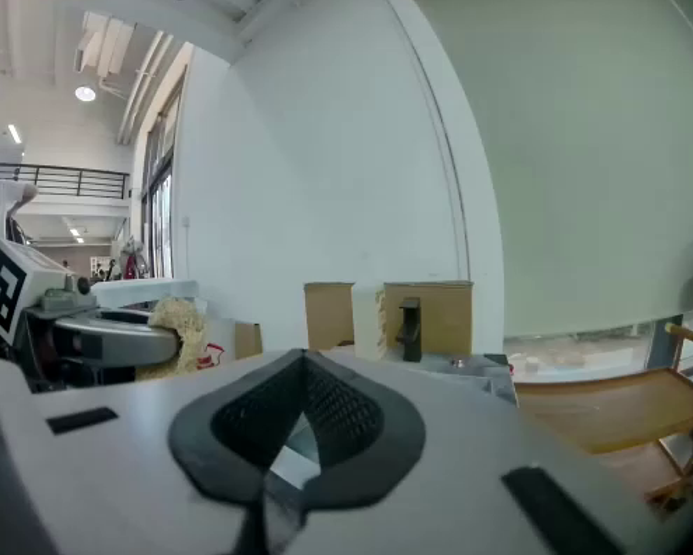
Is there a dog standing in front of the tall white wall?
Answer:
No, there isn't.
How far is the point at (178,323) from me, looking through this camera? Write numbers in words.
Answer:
thirteen centimetres
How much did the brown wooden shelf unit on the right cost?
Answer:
The photo can't tell us what the shelf unit cost.
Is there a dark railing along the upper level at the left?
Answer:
Yes, there is.
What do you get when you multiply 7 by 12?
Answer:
Multiplying 7 by 12 gives 84.
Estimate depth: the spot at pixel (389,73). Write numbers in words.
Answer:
sixty centimetres
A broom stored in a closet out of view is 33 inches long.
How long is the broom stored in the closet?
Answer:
The broom is 33 inches long.
